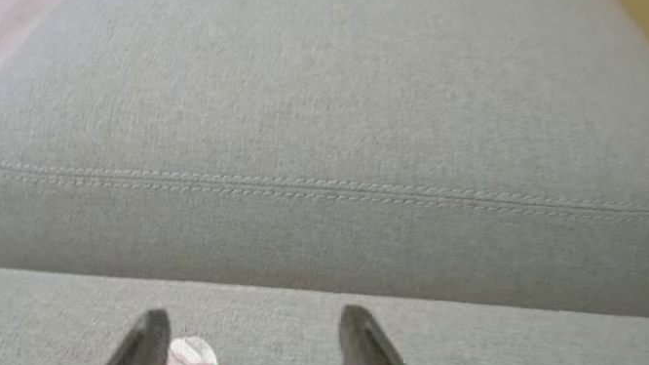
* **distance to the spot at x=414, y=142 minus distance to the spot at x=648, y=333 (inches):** 4.3
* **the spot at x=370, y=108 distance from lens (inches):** 13.2
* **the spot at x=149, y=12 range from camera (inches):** 16.2
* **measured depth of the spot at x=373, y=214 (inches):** 12.1
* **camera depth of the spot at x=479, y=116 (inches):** 13.2
